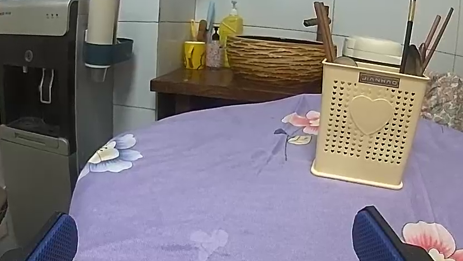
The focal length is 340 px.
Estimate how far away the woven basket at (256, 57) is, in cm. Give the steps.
Physical span ≈ 13.7 cm
Edge pixels: (272, 82), (276, 38)
Span in the image = √((276 - 272)² + (82 - 38)²) = 44 px
Distance from the camera = focal length · physical span / span in the image = 340 · 13.7 / 44 = 105.9 cm
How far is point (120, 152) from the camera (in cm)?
48.4
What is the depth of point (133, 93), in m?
1.176
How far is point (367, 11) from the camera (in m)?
1.303
